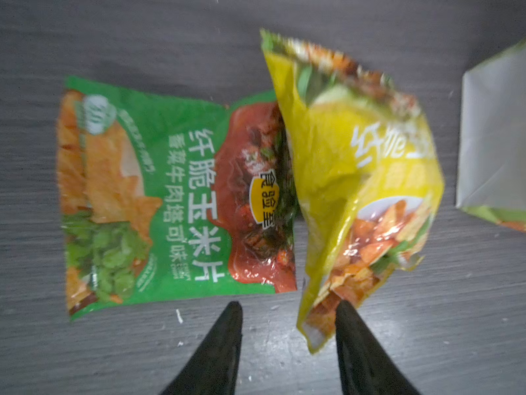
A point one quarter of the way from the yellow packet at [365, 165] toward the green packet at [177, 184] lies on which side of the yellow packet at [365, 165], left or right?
left
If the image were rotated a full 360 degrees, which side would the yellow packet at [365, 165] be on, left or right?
right
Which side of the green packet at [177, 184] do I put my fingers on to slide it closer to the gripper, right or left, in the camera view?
left
